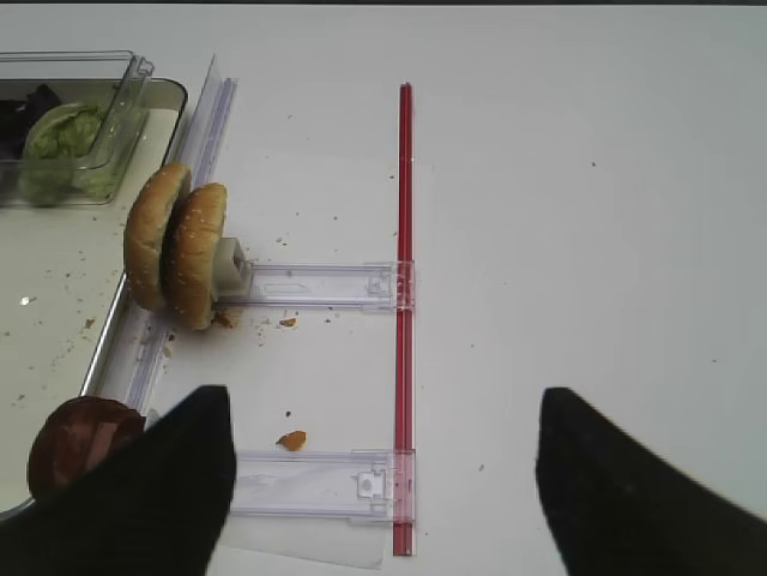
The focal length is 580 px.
Pointing the TCP at the patties at x=78, y=445 means moving it in the image down.
In the pointing direction, the distance still to close between the jaws and the patties at x=78, y=445 is 0.132 meters.
The lateral move that lines the hand up with the patties at x=78, y=445 is 0.145 meters left.
